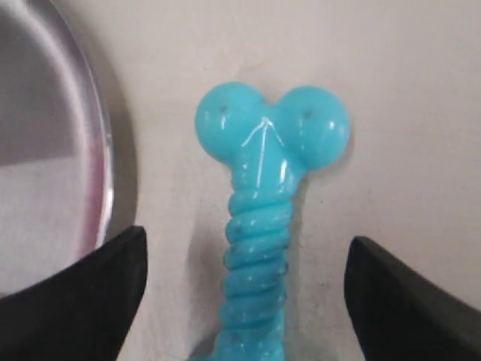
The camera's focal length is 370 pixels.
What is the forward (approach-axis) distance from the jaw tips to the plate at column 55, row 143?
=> 2.8 in from the fingertips.
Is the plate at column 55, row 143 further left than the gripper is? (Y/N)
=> Y
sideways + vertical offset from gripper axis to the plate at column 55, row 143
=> You'd move 3.5 in to the left and 0.8 in up.
